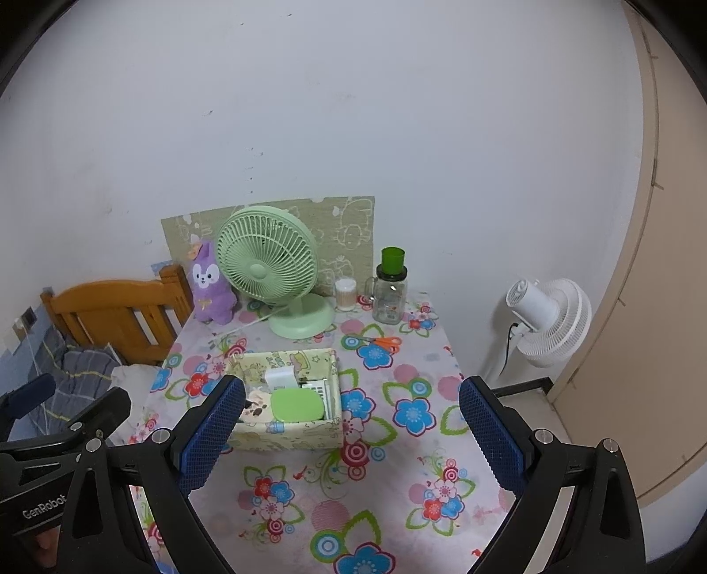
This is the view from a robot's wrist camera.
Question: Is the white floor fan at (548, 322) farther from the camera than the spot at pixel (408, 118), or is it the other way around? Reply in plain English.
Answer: From the camera's viewpoint, the farther of the white floor fan at (548, 322) and the spot at pixel (408, 118) is the white floor fan at (548, 322).

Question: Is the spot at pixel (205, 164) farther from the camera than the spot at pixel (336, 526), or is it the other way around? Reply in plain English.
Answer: From the camera's viewpoint, the farther of the spot at pixel (205, 164) and the spot at pixel (336, 526) is the spot at pixel (205, 164).

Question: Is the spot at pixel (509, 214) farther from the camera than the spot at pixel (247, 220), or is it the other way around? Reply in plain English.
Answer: From the camera's viewpoint, the farther of the spot at pixel (509, 214) and the spot at pixel (247, 220) is the spot at pixel (509, 214).

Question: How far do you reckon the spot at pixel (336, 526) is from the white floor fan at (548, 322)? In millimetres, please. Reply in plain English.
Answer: A straight line from the spot at pixel (336, 526) to the white floor fan at (548, 322) would be 745 mm long.

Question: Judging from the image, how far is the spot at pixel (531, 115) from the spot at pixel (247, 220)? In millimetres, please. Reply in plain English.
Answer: Taking depth into account, the spot at pixel (531, 115) and the spot at pixel (247, 220) are 768 mm apart.

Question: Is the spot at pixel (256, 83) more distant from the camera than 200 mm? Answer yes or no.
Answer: Yes.

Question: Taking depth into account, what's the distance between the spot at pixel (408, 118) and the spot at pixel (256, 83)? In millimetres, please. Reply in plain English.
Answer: The segment joining the spot at pixel (408, 118) and the spot at pixel (256, 83) has a length of 365 mm.

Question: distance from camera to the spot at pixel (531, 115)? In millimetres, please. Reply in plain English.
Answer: The distance from the camera to the spot at pixel (531, 115) is 485 mm.

